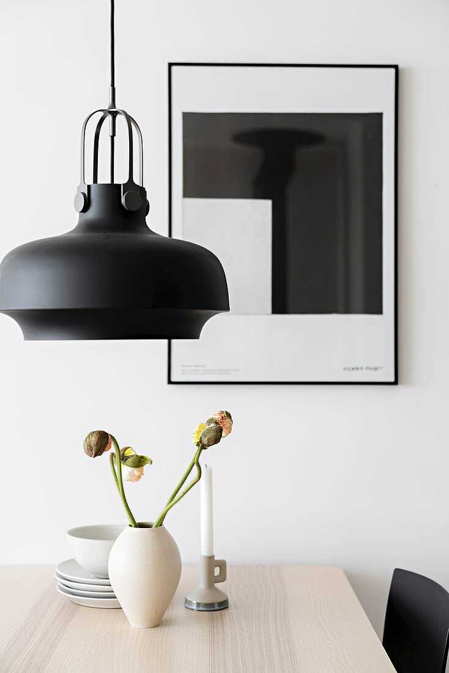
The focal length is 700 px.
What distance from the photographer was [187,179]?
1841mm

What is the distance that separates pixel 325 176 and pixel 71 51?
2.45ft

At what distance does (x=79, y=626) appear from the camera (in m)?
1.42

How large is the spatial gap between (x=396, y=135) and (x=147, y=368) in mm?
897

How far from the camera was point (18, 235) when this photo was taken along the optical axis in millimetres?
1850

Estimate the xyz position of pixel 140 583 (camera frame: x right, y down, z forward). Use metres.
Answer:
(-0.16, 0.48, 1.37)

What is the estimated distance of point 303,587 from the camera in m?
1.65

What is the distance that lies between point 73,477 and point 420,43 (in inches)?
58.0

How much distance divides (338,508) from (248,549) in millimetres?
264

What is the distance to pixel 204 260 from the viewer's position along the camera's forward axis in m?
0.89

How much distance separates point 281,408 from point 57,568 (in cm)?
68

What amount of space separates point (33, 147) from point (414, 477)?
4.38ft

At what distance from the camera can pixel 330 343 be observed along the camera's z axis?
185cm

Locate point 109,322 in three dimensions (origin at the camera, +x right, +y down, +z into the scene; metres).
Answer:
(-0.14, -0.02, 0.85)

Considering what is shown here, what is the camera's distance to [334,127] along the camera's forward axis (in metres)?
1.85

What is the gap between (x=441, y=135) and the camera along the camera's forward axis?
1.86 meters

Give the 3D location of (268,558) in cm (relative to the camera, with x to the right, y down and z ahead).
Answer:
(12, 59, 186)

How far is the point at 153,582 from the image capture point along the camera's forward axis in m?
1.37
